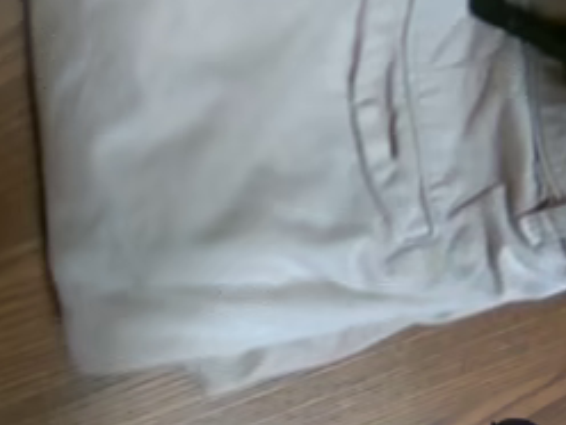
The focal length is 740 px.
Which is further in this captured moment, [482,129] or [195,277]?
[482,129]

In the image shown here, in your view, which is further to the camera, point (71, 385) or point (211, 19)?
point (71, 385)

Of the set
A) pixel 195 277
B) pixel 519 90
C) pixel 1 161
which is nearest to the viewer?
pixel 1 161

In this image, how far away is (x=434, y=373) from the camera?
39.9cm

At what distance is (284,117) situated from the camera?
1.127 feet

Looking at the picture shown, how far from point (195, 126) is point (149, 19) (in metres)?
0.052

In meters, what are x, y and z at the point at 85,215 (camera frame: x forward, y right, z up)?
(0.326, -0.089, -0.002)

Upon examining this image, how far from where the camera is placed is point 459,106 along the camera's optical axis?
1.201 feet

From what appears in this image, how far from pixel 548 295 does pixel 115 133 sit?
23.0 cm

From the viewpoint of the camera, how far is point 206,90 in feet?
1.084

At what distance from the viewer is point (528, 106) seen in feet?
1.221

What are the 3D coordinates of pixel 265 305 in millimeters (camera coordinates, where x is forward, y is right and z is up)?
(355, -10, -43)

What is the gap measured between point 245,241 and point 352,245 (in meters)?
0.051

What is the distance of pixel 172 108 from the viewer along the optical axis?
327 mm

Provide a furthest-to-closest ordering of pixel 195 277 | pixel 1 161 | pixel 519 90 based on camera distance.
1. pixel 519 90
2. pixel 195 277
3. pixel 1 161

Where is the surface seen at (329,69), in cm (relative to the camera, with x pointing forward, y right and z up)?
(34.6, 2.0, 6.5)

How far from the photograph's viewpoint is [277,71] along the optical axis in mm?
339

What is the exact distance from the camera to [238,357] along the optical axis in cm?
36.5

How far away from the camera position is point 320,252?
35.5cm

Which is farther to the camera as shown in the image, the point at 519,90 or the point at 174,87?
the point at 519,90

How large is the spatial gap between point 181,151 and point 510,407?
22.0 cm

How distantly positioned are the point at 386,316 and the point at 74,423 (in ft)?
0.527

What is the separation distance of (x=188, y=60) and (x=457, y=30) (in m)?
0.126
